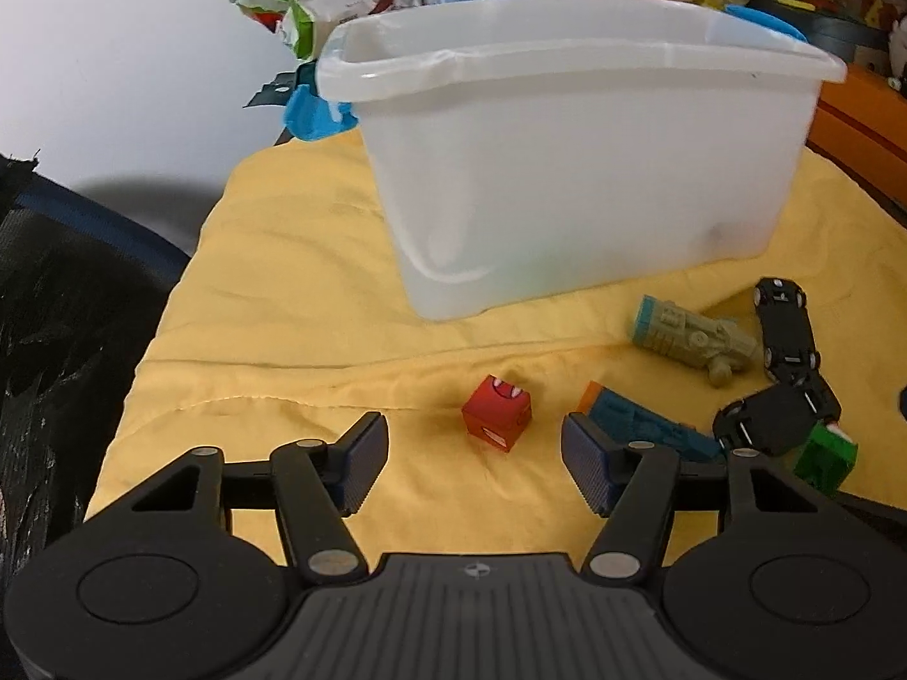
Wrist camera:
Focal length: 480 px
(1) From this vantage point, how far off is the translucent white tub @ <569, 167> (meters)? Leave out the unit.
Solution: 0.204
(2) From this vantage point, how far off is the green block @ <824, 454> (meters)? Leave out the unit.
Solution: 0.134
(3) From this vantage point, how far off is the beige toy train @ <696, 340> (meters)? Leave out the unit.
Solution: 0.208
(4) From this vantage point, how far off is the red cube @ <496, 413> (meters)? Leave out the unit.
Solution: 0.189
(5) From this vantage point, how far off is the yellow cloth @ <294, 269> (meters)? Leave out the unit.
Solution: 0.301
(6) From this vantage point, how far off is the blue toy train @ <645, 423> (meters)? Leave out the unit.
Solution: 0.177
